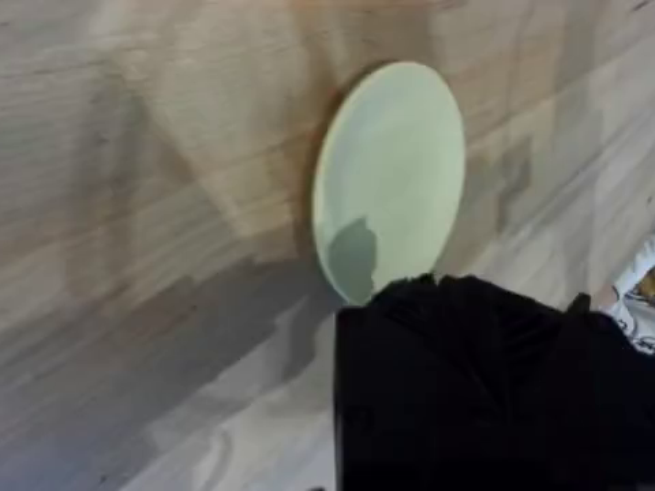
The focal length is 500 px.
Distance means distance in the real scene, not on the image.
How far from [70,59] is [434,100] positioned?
163 mm

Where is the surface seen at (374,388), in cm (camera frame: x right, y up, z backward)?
(1.3, -3.9, -13.4)

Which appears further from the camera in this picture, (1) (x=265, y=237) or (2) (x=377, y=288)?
(2) (x=377, y=288)

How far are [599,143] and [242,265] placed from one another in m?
0.412

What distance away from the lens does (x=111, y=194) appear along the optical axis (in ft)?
0.472

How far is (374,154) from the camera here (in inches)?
8.64

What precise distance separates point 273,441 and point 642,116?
54.4cm

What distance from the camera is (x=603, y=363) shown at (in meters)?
0.142

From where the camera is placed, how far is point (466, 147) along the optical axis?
0.942ft

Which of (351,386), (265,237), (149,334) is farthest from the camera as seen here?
(265,237)

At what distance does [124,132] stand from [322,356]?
13.8cm

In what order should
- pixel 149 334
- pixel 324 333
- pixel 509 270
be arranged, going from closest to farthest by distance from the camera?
pixel 149 334, pixel 324 333, pixel 509 270

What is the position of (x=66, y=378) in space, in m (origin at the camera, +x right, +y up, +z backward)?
(-0.078, -0.040, -0.147)

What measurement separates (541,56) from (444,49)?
0.392ft

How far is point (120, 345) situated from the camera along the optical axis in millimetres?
157

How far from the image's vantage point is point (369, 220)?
230 mm

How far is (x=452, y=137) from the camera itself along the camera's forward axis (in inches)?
10.14

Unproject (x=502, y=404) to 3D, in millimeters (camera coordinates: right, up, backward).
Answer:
(46, -42, -130)

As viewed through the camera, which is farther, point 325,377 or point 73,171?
point 325,377

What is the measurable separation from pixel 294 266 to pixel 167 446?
83 millimetres

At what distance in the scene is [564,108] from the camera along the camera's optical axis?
15.02 inches

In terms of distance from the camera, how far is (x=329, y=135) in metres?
0.194

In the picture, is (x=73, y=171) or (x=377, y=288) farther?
(x=377, y=288)
